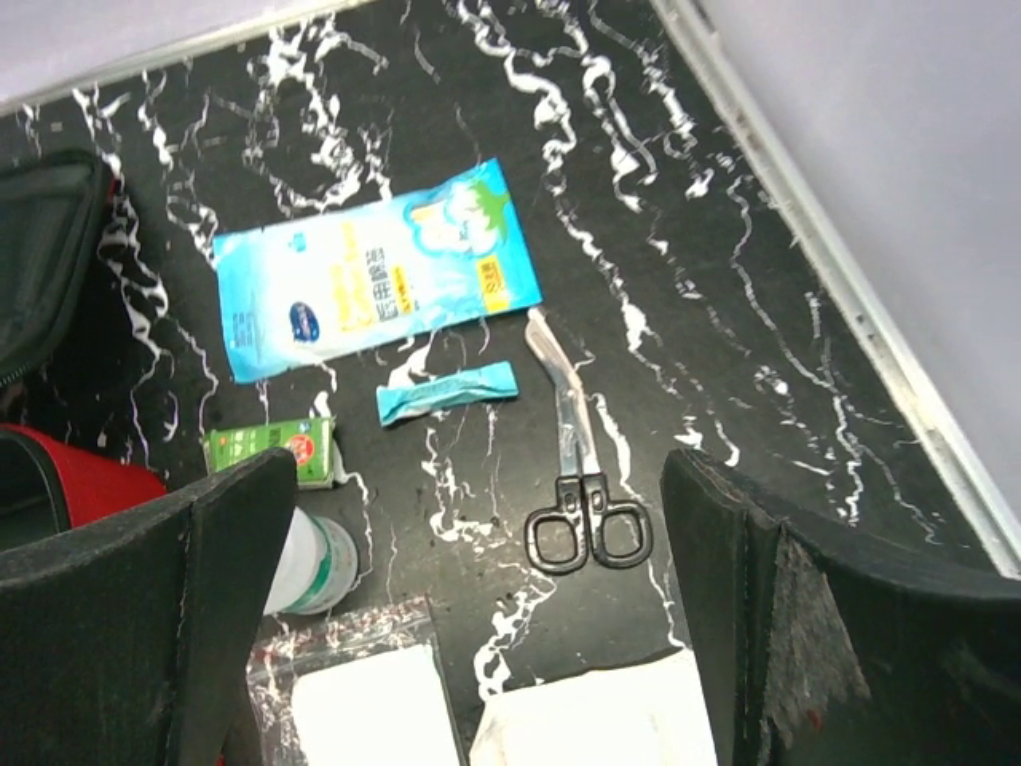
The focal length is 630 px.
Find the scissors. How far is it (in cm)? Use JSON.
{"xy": [583, 506], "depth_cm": 31.5}
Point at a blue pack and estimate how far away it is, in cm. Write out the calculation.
Position in the image: (321, 288)
Endpoints: (222, 313), (521, 230)
Size in the image = √((521 − 222)² + (313 − 230)²) = 310 px
Actual size ≈ 17.6 cm
Depth = focal length × actual size ÷ size in the image = 630 × 17.6 ÷ 310 = 35.8 cm
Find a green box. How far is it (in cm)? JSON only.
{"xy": [307, 438], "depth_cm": 31.3}
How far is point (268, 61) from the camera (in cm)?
42.5
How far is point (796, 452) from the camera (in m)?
0.32
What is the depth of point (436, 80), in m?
0.41
